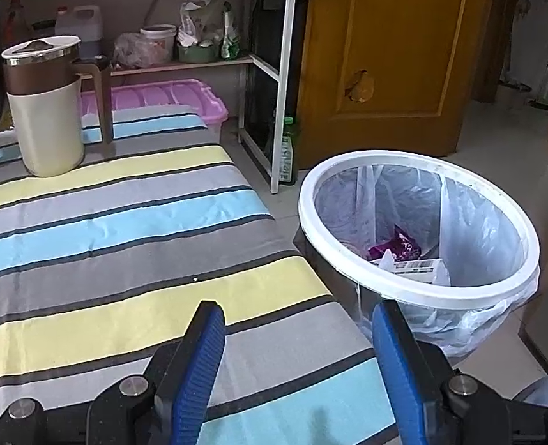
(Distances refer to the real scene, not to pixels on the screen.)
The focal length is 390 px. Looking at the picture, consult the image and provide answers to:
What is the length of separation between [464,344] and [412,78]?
1341 mm

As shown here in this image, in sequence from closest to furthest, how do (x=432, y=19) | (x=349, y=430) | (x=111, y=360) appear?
(x=349, y=430) < (x=111, y=360) < (x=432, y=19)

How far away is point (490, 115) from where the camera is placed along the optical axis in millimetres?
2382

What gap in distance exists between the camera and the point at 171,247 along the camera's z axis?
11.78 inches

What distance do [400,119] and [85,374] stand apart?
4.902 ft

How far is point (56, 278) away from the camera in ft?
0.850

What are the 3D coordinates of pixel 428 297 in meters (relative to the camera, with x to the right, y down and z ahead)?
(0.111, 0.055, 0.264)

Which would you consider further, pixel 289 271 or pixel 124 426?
pixel 289 271

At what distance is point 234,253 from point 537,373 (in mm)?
888

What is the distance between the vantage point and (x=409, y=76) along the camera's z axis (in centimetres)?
137.2

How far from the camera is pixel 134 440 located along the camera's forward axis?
2.49 inches

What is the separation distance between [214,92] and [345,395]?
4.638ft

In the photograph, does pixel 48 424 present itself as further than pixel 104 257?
No

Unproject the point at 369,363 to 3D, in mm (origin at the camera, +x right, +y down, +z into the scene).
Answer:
(57, 87, 224)

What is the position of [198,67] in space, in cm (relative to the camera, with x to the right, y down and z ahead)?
(-28.7, -56.7, 135.6)

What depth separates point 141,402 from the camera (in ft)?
0.240

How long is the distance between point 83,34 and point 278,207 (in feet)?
2.811

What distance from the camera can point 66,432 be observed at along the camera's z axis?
2.62 inches

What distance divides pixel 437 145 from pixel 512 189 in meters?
0.407

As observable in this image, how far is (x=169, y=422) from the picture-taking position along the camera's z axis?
0.071m

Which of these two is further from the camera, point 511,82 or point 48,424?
point 511,82

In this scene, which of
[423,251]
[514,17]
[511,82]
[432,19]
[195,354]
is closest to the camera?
[195,354]

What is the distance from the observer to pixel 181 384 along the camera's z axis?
79 millimetres
